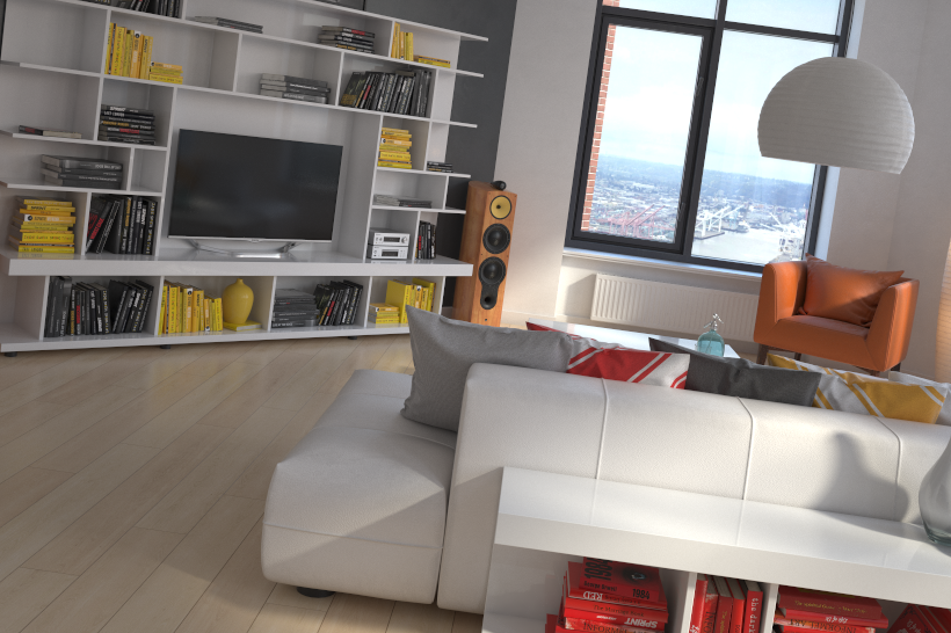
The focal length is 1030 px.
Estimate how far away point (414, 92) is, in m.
6.821
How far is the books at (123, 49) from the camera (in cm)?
550.7
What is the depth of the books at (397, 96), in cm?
673.3
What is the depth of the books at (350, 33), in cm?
648.7
